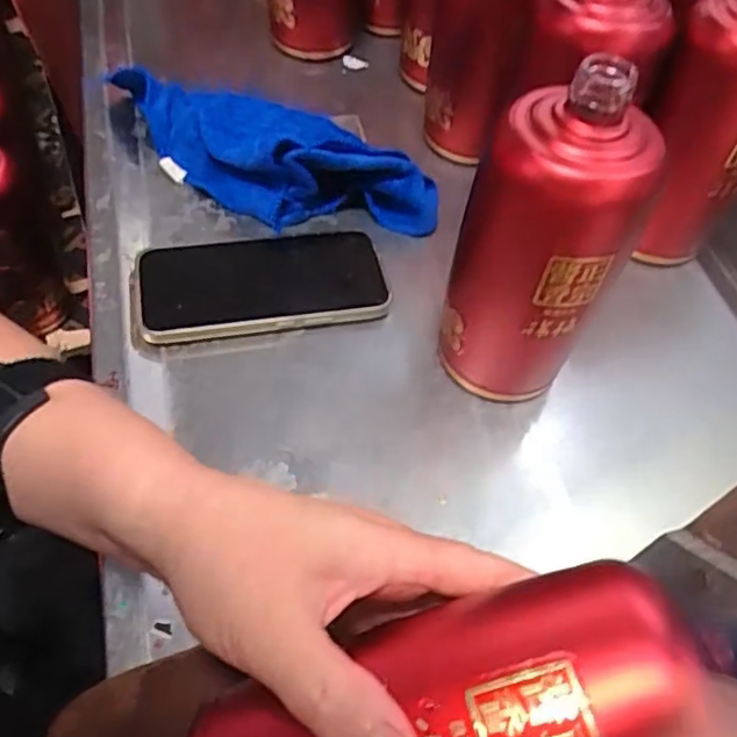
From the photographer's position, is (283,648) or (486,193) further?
(486,193)

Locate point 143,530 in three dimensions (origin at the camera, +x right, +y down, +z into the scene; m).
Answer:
(-0.080, 0.058, 0.241)

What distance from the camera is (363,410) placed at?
1.336 ft

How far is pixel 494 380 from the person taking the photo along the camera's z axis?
15.58 inches

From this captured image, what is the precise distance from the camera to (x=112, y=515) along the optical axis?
0.815ft

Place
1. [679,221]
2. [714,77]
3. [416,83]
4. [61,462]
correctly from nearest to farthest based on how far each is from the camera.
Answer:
[61,462] → [714,77] → [679,221] → [416,83]

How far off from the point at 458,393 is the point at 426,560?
0.18 meters

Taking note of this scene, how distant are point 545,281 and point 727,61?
189 mm

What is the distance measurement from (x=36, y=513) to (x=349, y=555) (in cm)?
14.0

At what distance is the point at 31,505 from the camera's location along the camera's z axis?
278 mm

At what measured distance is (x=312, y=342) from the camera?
16.91 inches

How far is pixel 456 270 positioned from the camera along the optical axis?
0.36m

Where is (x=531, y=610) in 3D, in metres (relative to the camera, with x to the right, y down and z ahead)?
(0.054, 0.080, 0.224)

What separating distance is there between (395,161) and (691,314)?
0.25 m

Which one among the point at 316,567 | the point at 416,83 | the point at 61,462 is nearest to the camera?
the point at 316,567

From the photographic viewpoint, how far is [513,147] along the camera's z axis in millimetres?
300

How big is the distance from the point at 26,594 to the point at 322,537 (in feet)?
0.83

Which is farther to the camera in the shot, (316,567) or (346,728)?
(316,567)

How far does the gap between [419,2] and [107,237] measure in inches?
13.43

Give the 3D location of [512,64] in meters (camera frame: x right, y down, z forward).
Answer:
(0.090, -0.191, 0.426)

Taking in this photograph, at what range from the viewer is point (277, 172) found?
17.76 inches

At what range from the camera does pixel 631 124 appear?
0.29 meters

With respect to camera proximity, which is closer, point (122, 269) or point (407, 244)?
point (122, 269)
